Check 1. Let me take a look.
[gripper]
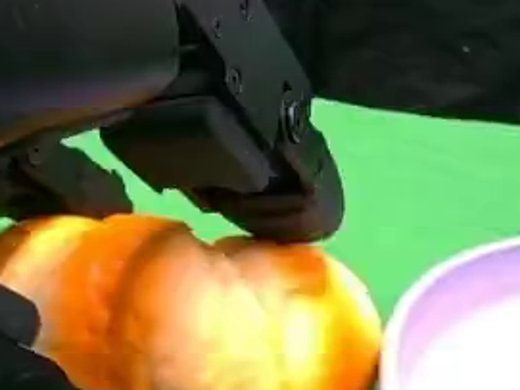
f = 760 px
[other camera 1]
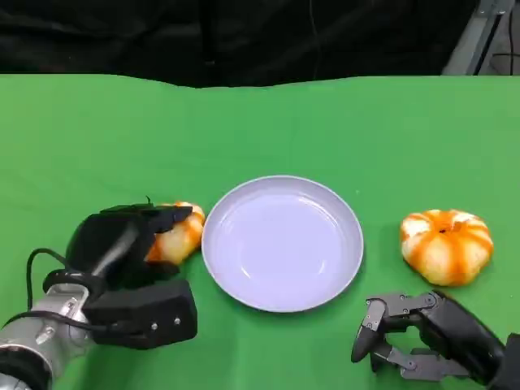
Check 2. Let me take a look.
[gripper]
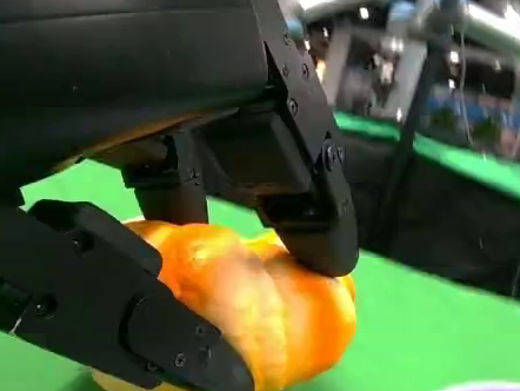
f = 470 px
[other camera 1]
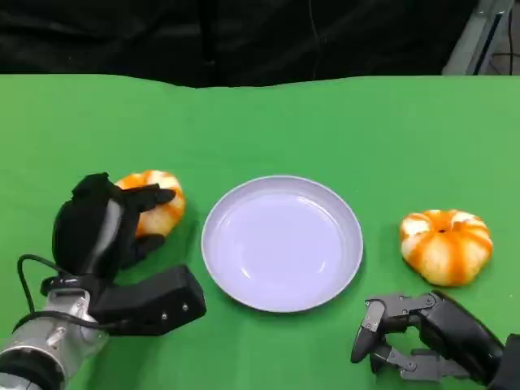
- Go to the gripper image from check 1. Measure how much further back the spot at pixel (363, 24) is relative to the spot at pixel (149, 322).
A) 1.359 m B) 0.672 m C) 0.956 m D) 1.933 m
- B)
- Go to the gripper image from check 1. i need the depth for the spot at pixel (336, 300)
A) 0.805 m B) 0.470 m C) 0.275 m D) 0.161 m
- D)
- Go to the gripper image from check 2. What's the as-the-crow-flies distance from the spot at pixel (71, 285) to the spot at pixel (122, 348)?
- 0.018 m
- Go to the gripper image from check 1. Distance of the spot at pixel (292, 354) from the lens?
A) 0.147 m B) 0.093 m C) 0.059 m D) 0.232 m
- A)
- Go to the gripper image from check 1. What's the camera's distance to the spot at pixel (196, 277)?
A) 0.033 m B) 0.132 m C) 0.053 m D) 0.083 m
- B)
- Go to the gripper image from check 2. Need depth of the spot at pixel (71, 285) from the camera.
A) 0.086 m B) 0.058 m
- A)
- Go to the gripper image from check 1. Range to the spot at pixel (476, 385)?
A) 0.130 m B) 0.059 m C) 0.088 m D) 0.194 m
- D)
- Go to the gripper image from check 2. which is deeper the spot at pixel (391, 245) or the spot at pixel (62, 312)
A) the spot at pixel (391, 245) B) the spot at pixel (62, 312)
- A)
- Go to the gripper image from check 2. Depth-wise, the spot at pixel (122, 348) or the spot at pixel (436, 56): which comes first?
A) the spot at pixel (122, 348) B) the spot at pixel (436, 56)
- A)
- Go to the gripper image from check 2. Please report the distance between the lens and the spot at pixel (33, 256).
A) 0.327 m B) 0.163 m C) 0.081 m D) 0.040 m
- C)
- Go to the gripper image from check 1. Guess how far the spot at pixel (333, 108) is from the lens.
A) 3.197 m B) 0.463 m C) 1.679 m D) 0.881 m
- B)
